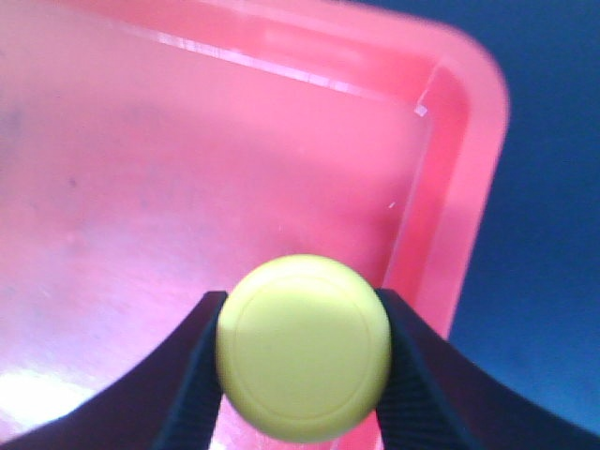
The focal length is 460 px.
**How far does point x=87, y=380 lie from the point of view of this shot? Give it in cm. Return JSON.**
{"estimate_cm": 22}

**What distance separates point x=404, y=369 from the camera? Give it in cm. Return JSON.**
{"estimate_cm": 8}

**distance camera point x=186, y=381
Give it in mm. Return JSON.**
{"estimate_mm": 75}

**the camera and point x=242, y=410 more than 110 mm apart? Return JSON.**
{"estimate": false}

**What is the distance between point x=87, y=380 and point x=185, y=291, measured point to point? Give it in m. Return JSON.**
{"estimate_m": 0.06}

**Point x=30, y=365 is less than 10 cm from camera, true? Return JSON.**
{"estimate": false}

